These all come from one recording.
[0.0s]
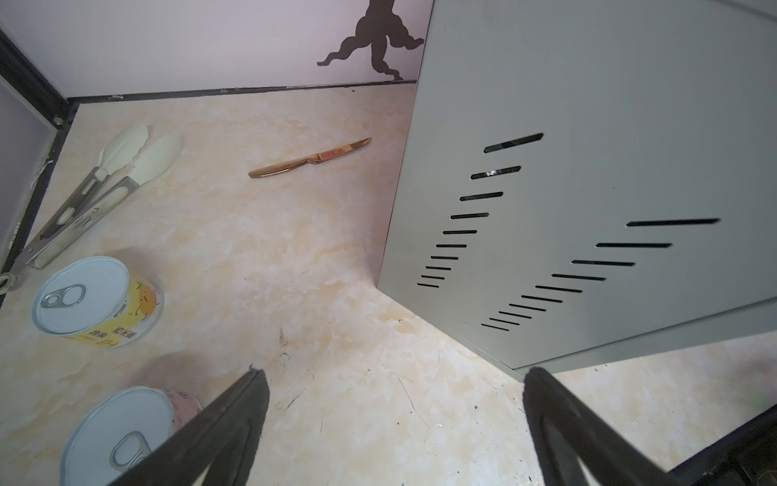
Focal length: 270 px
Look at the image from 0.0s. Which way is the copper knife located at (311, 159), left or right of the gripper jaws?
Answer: left
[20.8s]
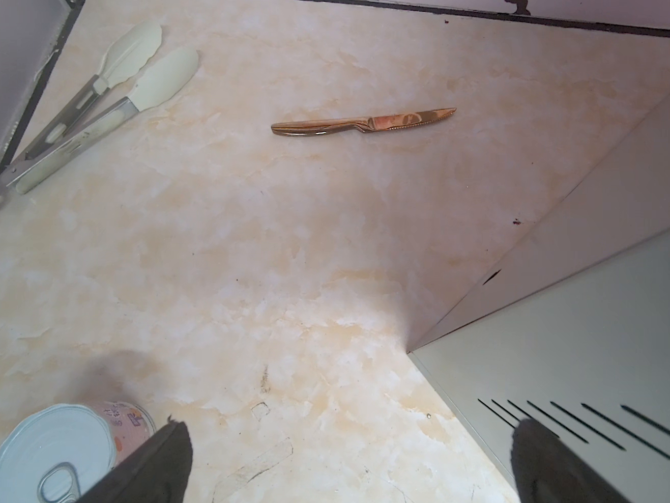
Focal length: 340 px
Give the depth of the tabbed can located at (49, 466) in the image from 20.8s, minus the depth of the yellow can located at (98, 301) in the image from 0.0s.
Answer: -4.8cm
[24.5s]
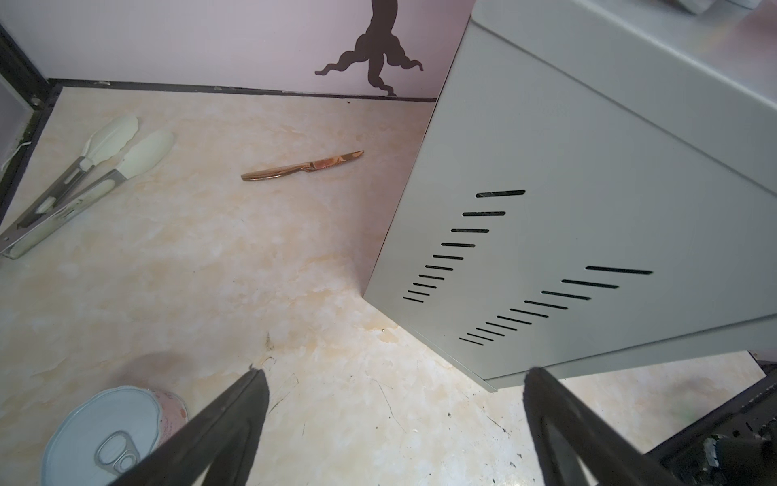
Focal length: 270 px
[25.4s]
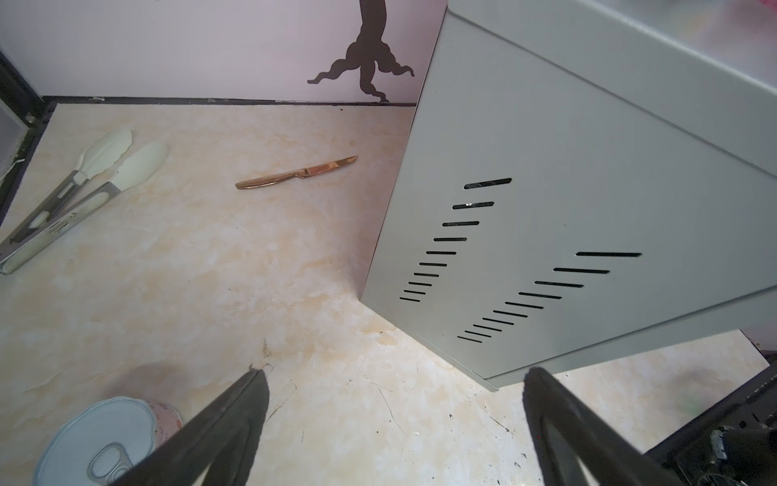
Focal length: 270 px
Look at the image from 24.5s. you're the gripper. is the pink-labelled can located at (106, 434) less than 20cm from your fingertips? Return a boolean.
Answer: false
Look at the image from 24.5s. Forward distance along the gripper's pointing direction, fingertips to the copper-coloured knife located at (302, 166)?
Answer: about 40.8cm
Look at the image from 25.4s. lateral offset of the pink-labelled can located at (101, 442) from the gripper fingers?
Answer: 23.0cm to the left
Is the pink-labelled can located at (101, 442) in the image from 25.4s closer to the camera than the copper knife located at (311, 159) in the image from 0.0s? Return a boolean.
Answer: true
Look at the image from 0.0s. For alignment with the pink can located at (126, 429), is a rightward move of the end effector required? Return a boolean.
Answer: false
